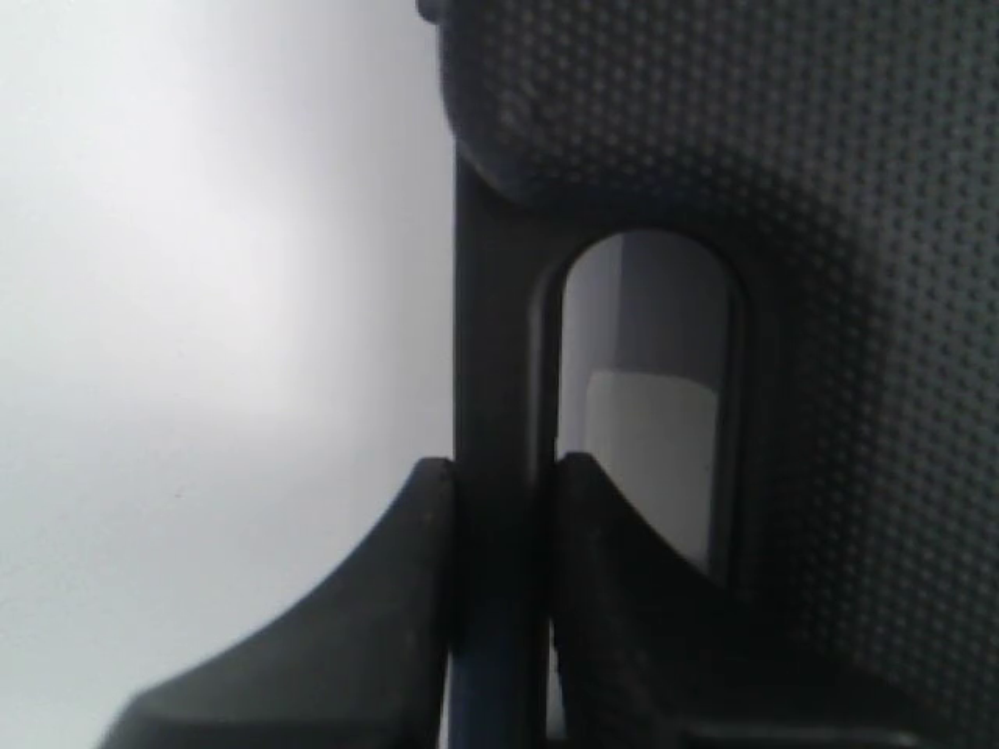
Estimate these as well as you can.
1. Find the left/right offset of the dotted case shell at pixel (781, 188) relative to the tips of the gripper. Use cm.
right by 2.8 centimeters
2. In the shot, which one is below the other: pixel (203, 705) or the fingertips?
pixel (203, 705)
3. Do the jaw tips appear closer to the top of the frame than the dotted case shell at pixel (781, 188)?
no
